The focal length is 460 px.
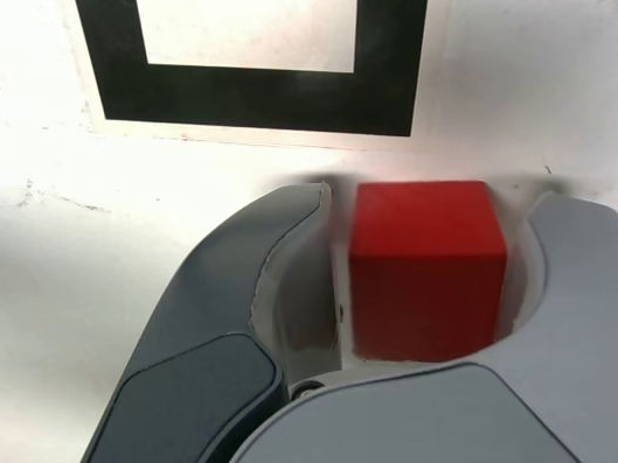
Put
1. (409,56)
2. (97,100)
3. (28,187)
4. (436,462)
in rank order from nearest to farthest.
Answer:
(436,462), (409,56), (97,100), (28,187)

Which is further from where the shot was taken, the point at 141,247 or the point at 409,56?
the point at 141,247

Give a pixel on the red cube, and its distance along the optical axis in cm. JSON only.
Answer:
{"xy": [428, 268], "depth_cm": 11.6}

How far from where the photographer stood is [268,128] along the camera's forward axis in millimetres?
142

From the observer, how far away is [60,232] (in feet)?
0.59

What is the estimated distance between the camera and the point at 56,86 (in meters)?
0.14

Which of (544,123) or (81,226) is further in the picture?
(81,226)

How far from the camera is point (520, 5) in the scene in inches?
4.46

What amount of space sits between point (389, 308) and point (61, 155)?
12.2 cm

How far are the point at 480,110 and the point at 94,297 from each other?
0.17m

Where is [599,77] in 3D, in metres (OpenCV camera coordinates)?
(0.079, -0.042, 0.120)

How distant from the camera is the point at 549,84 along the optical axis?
0.402 feet

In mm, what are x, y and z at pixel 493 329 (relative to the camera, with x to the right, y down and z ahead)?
(50, 27, 122)

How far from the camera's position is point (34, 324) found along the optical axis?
0.699 feet

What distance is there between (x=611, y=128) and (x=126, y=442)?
14.1 cm

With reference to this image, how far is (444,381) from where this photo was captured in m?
0.06

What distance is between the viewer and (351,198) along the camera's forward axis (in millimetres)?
152
